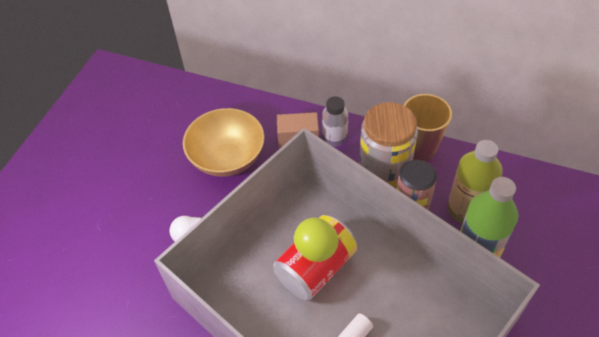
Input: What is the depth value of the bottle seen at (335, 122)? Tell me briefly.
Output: 102.4 cm from the camera.
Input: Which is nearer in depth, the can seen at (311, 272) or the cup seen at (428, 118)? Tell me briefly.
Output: It's the can.
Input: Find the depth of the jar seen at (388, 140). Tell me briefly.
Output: Close to 90.0 cm.
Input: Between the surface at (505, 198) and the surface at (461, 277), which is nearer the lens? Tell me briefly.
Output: Pretty sure it's the surface at (505, 198).
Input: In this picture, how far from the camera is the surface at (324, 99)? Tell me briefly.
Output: 155.2 cm, roughly.
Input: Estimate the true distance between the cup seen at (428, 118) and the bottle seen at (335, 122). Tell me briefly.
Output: Estimated: 16.0 cm.
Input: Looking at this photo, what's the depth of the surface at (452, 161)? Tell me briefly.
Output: Its depth is about 104.7 cm.
